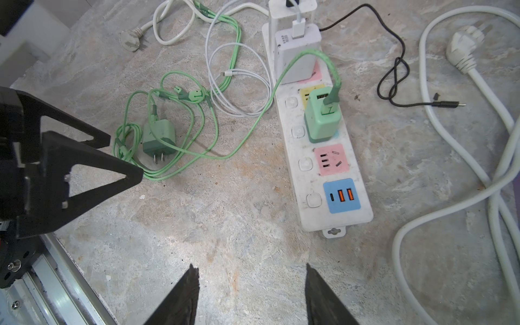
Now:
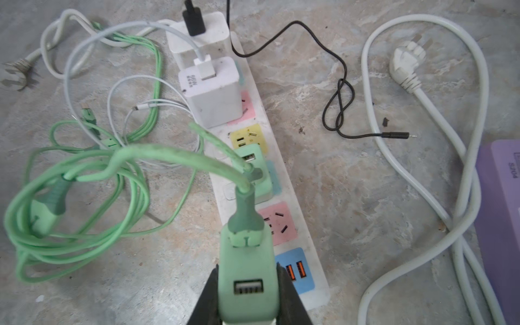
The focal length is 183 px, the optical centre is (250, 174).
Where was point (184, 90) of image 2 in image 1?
[279, 45]
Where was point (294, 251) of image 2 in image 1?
[345, 180]
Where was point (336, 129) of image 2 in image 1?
[389, 98]
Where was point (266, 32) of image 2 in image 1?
[332, 17]
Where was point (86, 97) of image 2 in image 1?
[182, 59]
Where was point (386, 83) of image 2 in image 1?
[441, 64]
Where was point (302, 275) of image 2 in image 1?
[350, 199]
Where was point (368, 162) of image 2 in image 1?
[415, 128]
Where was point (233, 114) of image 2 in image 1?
[304, 75]
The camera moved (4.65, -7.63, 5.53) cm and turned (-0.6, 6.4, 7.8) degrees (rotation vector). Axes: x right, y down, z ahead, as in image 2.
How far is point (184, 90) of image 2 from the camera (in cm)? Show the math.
Match in image 1: (279, 45)
Lens distortion: small, but non-square pixels can throw off triangulation
Estimated depth ≈ 15.5 cm
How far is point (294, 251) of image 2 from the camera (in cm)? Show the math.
Match in image 1: (345, 180)
Lens distortion: small
Corrected for the turn = (345, 180) rotated by (0.6, -6.4, -7.8) degrees = (320, 167)
Shift in y = 167 - 251 = -84 px
Pixels from centre = 167 - 174 = -7 px
Depth = (focal length · move down - pixels from centre · move ahead) / shift = (183 · (-7.63) - (-7) · 5.53) / (-84) = (-1396.29 - (-38.71)) / (-84) = -1357.58 / (-84) = 16.2 cm
